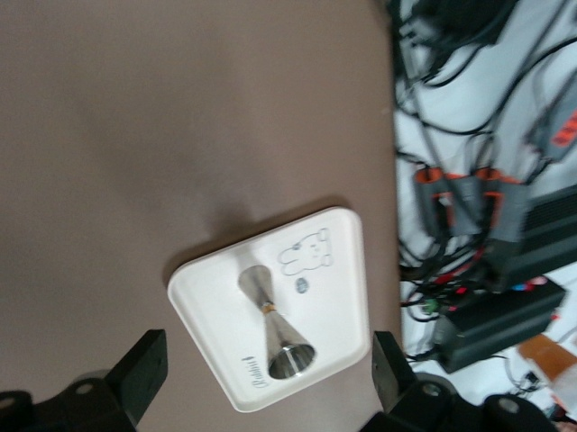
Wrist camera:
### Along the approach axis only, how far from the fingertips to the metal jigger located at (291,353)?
I'd say 0.138 m.

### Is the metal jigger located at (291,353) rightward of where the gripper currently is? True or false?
true

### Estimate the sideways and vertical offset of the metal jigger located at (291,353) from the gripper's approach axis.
Move 0.010 m right and 0.068 m down.

